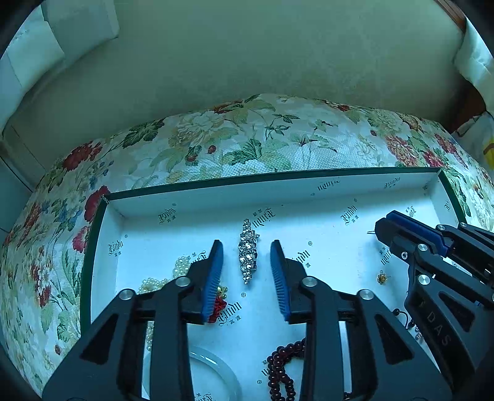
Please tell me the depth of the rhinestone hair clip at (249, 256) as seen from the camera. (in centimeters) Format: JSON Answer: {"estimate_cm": 12.1}
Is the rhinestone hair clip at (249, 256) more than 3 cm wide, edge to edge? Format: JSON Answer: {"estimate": false}
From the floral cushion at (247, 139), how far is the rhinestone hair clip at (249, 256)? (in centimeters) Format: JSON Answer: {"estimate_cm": 12.3}
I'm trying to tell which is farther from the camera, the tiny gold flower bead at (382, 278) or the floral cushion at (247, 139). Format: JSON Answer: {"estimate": "floral cushion"}
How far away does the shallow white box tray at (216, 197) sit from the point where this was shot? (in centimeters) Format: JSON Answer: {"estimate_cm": 13.2}
